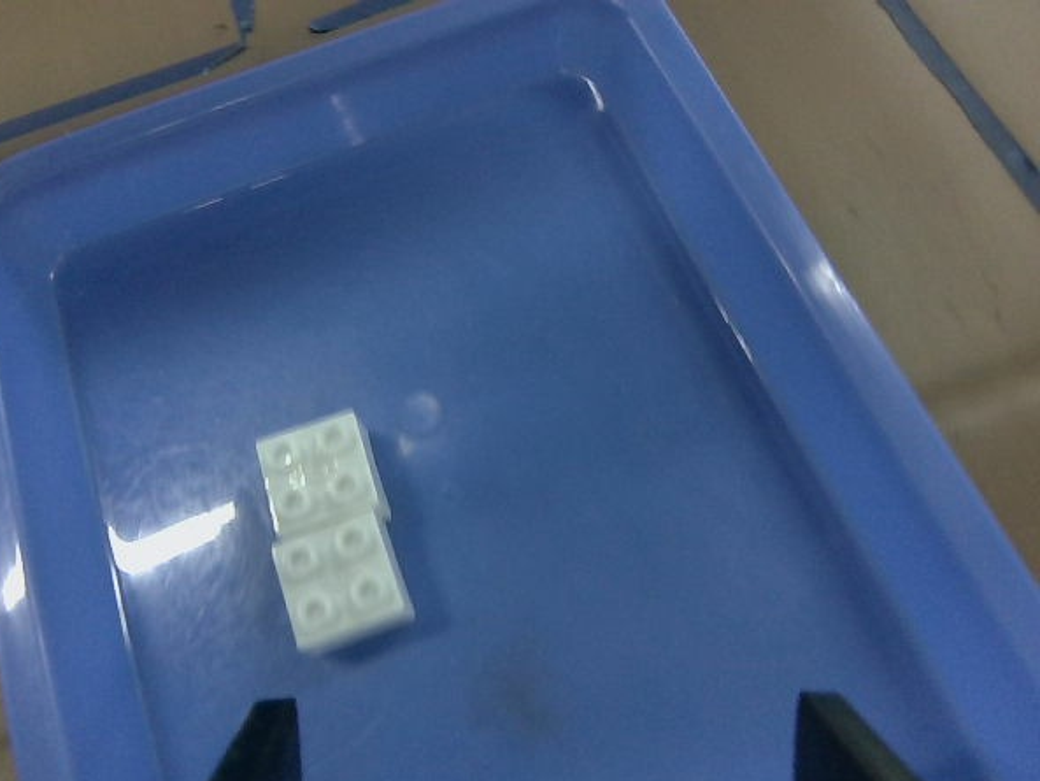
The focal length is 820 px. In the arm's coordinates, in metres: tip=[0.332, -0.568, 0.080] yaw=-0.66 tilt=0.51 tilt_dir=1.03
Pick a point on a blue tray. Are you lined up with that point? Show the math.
Blue tray: at (497, 229)
Spot straight below the gripper: (545, 728)
Gap right in the image ~ -0.011 m
Gap up in the image ~ 0.169 m
Image right, in the arm's axes = (cos(yaw), sin(yaw)) = (cos(-0.66), sin(-0.66)) = (0.790, -0.613)
Image up, in the arm's axes = (-sin(yaw), cos(yaw)) = (0.613, 0.790)
Move = gap right * image right + gap up * image up = -0.011 * (0.790, -0.613) + 0.169 * (0.613, 0.790) = (0.095, 0.140) m
Goal = tip + move = (0.332, -0.568) + (0.095, 0.140) = (0.427, -0.428) m
Distance to move = sqrt(0.095**2 + 0.140**2) = 0.169 m
Lined up (within 0.02 m)? 0.169 >= 0.02, so no
